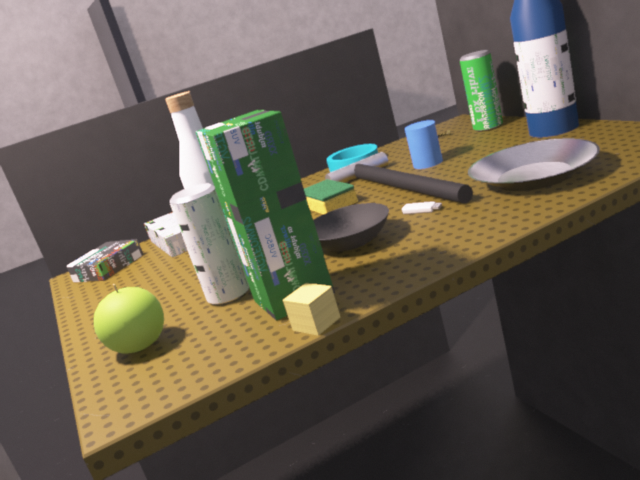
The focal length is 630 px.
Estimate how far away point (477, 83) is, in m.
1.093
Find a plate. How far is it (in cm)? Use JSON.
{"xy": [534, 164], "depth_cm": 87.3}
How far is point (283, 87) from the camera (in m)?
1.447
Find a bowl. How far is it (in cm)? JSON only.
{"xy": [350, 224], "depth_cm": 83.6}
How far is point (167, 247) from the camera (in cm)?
95.1
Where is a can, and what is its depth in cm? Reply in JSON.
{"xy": [481, 90], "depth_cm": 109.6}
